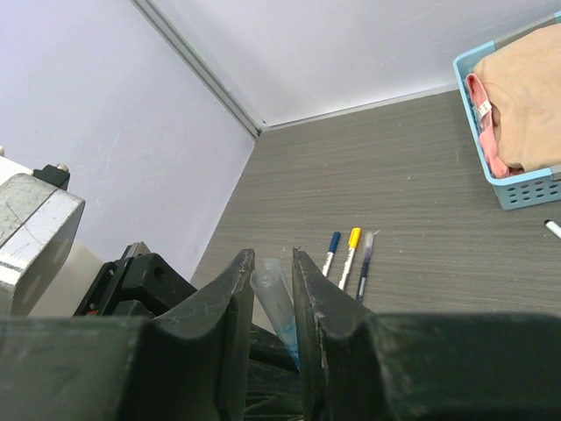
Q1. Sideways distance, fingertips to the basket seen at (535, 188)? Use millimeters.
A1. right by 335 millimeters

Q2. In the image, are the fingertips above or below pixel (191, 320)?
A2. above

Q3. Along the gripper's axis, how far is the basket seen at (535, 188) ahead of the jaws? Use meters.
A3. 0.225 meters

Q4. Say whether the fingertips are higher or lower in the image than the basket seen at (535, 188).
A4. lower

